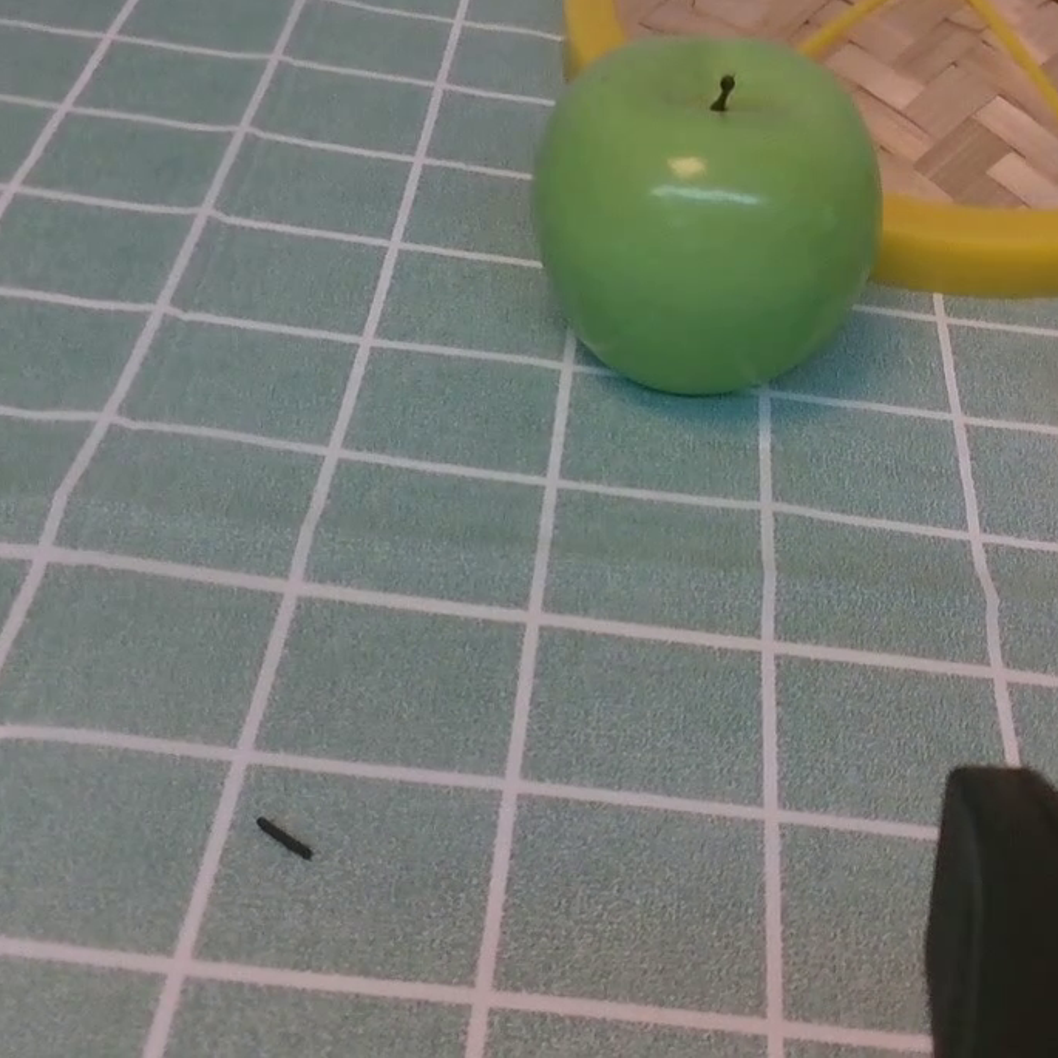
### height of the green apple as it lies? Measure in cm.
As it sits, the green apple is 6.9 cm tall.

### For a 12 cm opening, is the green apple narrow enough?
Yep

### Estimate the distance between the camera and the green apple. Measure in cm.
In camera coordinates, the green apple has a depth of 28.3 cm.

